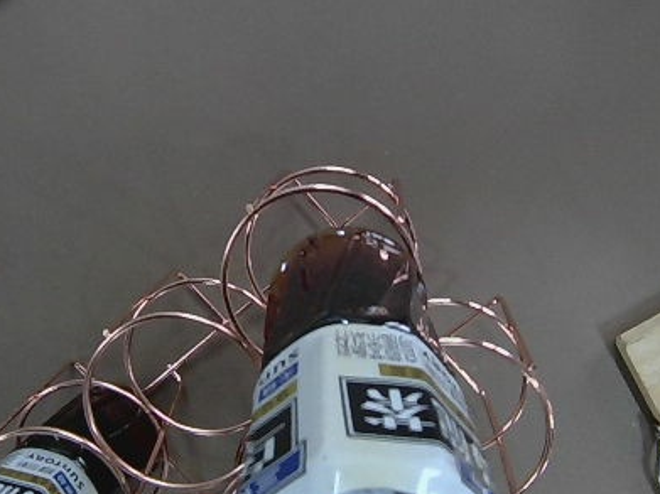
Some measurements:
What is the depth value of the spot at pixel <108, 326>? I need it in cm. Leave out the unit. 46.7
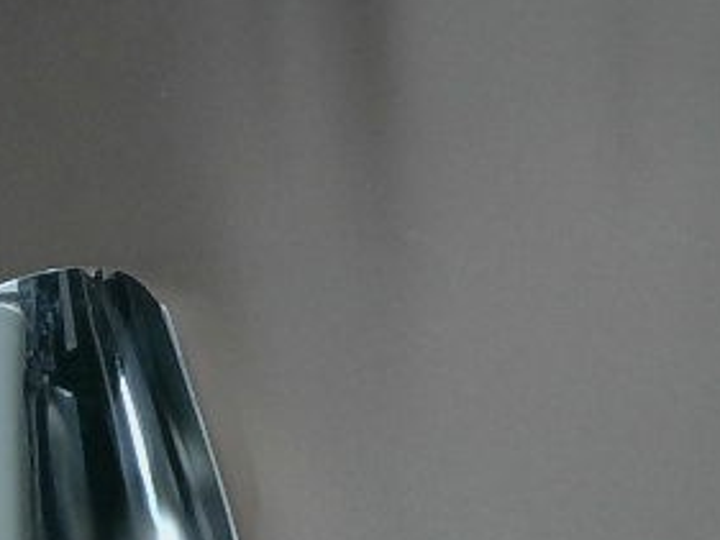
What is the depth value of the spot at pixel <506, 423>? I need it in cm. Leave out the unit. 36.3
